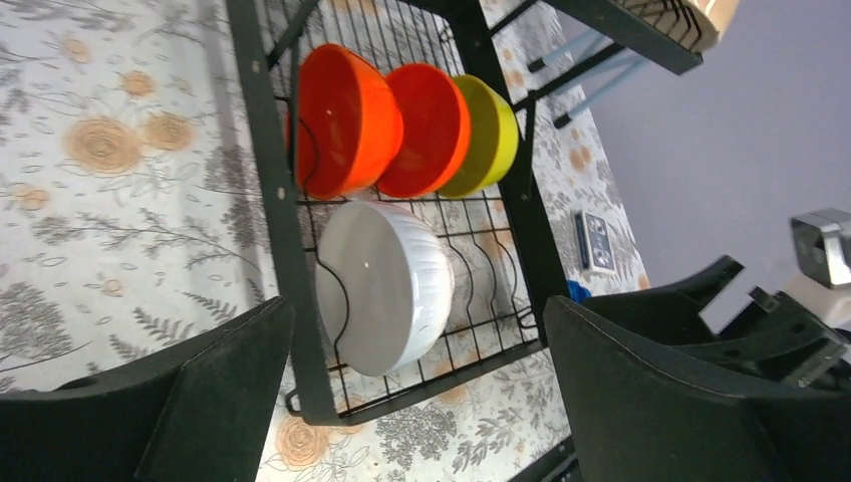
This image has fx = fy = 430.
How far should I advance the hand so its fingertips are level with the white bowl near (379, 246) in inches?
3.6 inches
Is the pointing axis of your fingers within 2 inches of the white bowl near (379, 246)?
no
